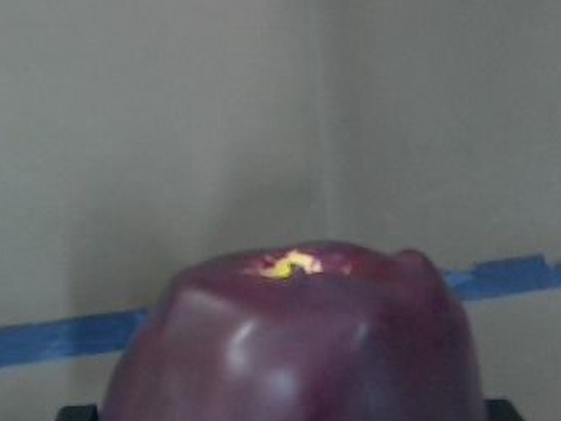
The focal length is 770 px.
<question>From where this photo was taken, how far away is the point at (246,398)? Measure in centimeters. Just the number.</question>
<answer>14.1</answer>
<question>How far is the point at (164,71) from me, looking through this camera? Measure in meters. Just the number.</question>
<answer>0.189</answer>
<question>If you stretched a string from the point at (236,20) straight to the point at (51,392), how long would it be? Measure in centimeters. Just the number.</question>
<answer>10.4</answer>
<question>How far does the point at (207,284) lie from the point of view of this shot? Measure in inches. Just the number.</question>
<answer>6.4</answer>
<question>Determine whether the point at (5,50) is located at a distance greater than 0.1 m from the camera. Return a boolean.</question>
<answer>True</answer>
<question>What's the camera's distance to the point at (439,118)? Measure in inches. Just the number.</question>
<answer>8.1</answer>
